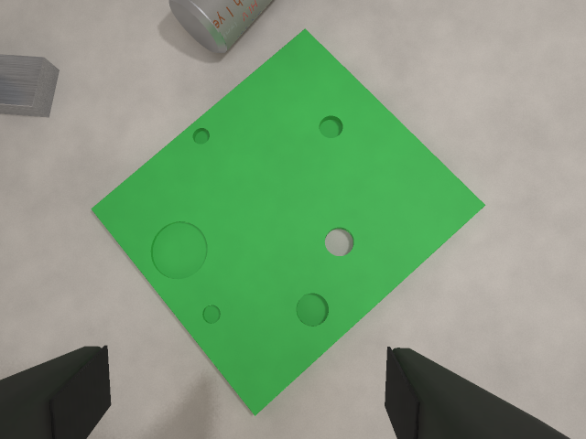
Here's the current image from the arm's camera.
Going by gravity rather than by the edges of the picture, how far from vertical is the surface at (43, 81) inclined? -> approximately 1°
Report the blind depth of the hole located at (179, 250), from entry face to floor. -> approximately 0.003 metres
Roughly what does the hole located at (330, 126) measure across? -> approximately 0.017 metres
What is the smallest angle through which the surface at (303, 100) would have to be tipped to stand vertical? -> approximately 90°
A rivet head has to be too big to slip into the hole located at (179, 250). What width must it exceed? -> approximately 0.041 metres
